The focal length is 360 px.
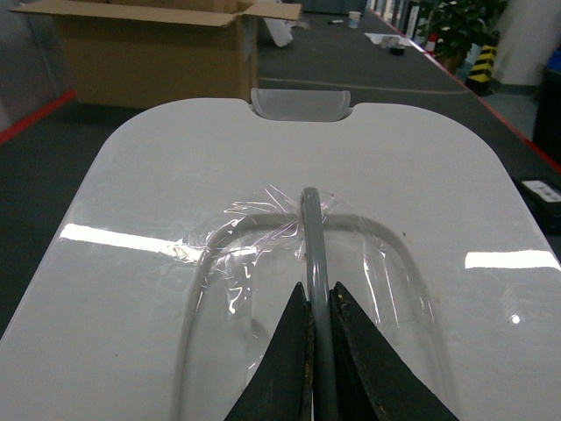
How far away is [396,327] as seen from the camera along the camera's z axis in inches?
4.98

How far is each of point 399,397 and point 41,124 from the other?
1.035m

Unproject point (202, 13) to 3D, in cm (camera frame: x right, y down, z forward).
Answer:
(-18.4, -44.7, 76.4)

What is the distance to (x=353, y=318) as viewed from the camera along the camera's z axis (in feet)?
0.267

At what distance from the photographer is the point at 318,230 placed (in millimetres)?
107

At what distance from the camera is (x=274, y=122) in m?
0.204

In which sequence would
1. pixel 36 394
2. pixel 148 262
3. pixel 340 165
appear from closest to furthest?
1. pixel 36 394
2. pixel 148 262
3. pixel 340 165

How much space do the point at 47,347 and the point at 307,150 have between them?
14.1 centimetres

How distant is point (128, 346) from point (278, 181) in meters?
0.096

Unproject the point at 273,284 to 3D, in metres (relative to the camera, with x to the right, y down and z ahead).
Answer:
(-0.005, 0.026, 0.137)

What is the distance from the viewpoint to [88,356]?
0.389 ft

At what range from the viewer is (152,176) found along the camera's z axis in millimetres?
175

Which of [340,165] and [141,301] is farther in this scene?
[340,165]

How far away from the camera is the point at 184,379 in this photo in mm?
116

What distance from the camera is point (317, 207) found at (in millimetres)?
112

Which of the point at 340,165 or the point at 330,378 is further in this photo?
the point at 340,165

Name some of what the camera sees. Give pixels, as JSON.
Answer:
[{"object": "brown cardboard carton", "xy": [150, 52]}, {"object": "grey latch", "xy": [301, 103]}]

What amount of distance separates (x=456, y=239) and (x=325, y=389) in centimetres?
10.5
